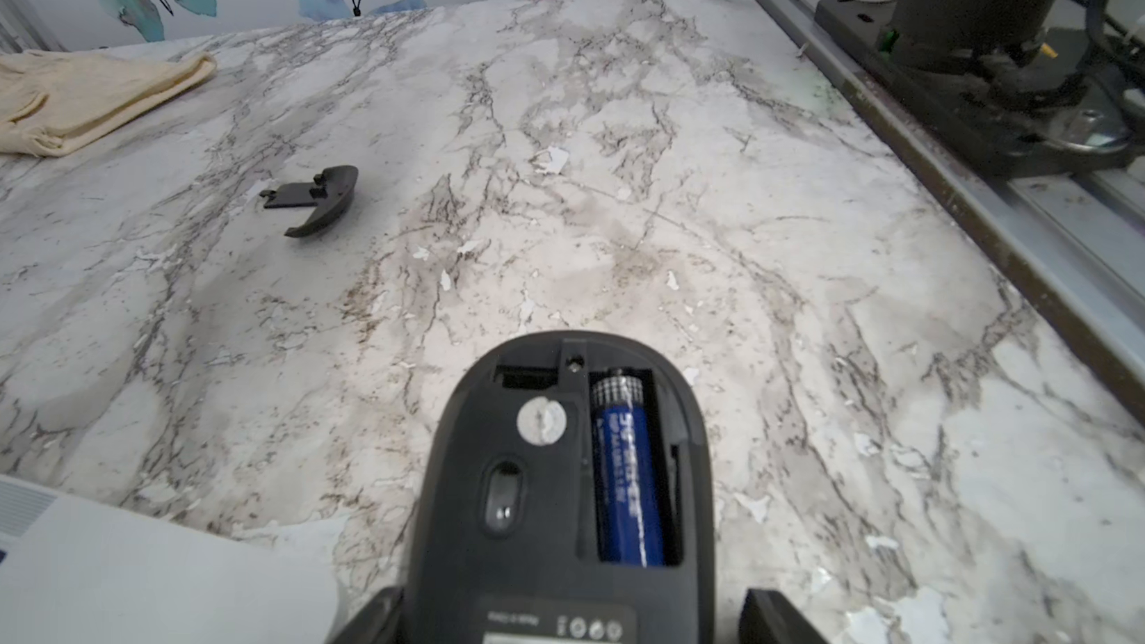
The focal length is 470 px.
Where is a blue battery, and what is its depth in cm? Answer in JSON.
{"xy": [626, 481], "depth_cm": 9.3}
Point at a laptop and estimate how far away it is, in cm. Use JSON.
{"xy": [98, 629], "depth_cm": 10.7}
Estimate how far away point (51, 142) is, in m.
0.289
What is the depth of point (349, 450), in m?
0.137
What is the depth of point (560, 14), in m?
0.378
